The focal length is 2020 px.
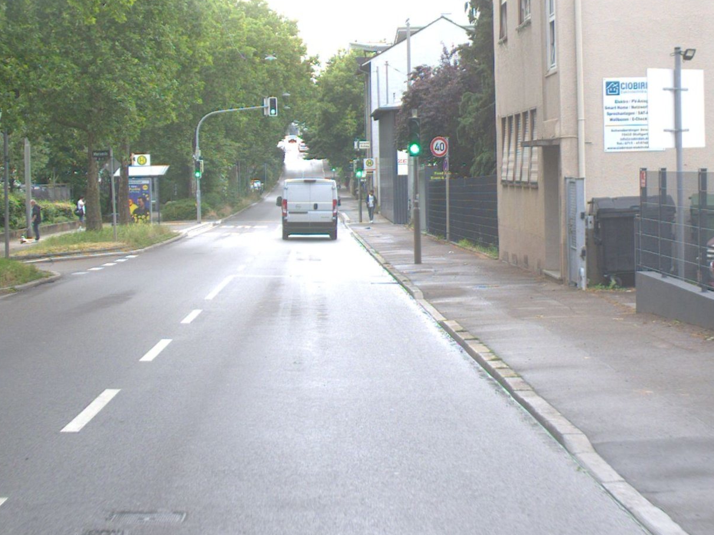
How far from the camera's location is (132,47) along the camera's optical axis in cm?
5984

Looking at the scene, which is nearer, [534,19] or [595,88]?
[595,88]

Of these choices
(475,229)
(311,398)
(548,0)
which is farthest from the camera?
(475,229)

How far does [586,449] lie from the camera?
12.5 meters

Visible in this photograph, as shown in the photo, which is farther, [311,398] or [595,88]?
[595,88]

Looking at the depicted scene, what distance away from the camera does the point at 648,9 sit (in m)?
32.9

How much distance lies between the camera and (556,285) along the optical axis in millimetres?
33720

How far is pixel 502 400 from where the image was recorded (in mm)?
16107

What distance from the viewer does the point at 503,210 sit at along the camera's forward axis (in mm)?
49419

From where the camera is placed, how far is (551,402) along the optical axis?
50.0ft

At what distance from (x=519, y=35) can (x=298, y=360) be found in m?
25.0

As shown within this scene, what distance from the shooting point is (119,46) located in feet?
194

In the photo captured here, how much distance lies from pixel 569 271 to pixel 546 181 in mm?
3578

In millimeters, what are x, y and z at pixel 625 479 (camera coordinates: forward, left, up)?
(11333, -1499, -1181)

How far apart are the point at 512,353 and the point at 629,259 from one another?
1315 cm

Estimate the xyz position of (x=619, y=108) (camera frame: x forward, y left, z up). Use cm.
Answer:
(3304, -431, 259)

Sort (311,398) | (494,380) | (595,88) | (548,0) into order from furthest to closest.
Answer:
(548,0) → (595,88) → (494,380) → (311,398)

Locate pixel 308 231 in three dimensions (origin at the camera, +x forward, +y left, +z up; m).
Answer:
(73.94, 1.80, 1.30)

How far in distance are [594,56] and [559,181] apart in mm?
3953

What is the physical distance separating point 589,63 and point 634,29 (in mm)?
904

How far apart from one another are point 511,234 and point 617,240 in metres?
14.9

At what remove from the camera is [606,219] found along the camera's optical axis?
3173cm

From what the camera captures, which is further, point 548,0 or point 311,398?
point 548,0
